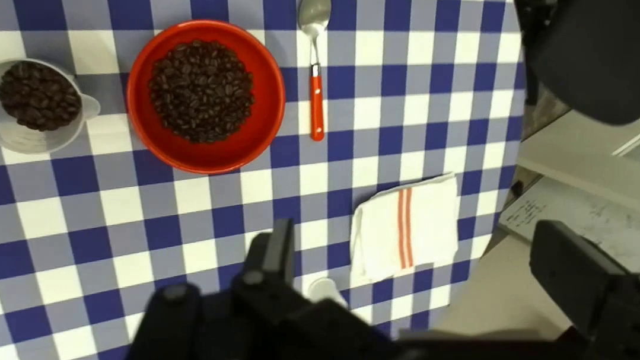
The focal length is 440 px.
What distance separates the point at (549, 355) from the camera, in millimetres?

91

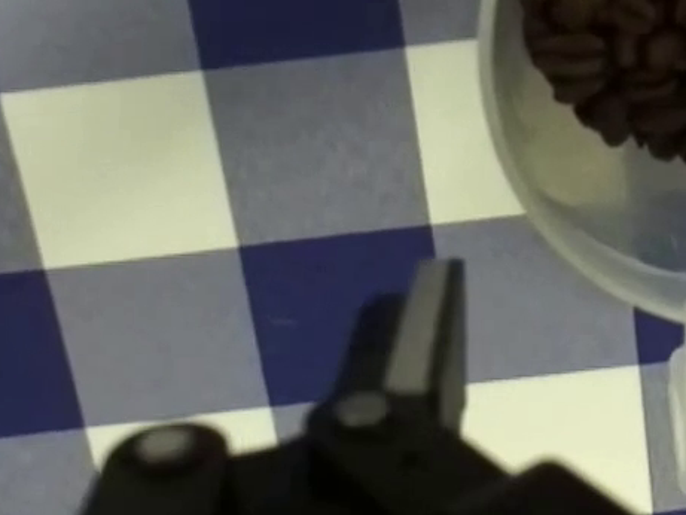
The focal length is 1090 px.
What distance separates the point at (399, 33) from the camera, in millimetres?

235

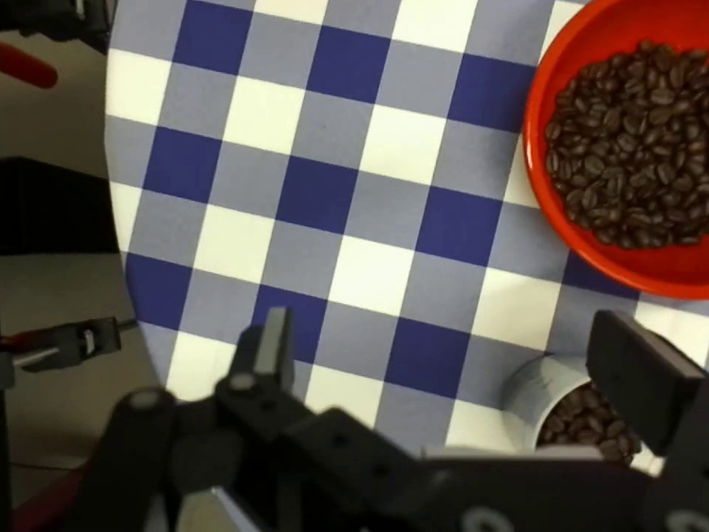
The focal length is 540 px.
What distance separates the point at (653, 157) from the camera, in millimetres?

308

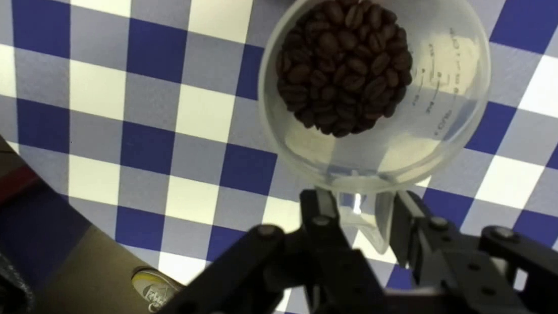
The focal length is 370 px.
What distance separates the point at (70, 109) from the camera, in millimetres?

310

